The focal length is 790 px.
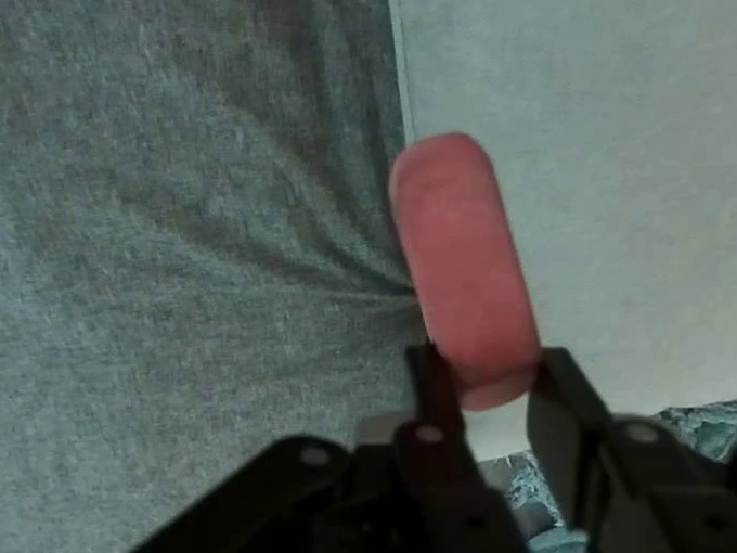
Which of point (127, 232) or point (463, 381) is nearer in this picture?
point (463, 381)

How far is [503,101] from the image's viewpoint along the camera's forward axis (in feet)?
1.462

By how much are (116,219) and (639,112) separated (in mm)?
440

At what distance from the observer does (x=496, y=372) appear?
0.157 m

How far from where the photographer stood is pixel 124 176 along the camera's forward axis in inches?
26.04

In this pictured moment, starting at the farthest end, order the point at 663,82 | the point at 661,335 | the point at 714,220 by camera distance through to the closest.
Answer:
the point at 661,335, the point at 714,220, the point at 663,82

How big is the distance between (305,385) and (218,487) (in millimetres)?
678

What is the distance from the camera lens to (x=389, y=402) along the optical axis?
2.631 ft

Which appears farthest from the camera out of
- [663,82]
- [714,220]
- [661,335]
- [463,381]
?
[661,335]

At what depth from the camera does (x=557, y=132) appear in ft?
1.472

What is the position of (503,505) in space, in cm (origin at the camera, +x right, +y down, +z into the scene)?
(1.7, 2.9, 10.0)

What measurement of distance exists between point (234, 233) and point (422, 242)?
1.796 ft

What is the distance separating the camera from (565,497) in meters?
0.143

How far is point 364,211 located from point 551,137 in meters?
0.258

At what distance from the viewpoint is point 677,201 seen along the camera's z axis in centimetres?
47.0

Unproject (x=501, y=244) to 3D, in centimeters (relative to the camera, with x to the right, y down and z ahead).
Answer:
(2.6, -0.6, 15.9)

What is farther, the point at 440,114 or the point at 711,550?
the point at 440,114

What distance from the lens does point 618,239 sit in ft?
1.604

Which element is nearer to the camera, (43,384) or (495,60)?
(495,60)

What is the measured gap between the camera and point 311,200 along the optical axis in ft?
2.220

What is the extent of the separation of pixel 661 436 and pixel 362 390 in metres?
0.671

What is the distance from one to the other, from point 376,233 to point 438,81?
0.800 ft

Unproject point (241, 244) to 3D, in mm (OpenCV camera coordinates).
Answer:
(-112, -28, 696)
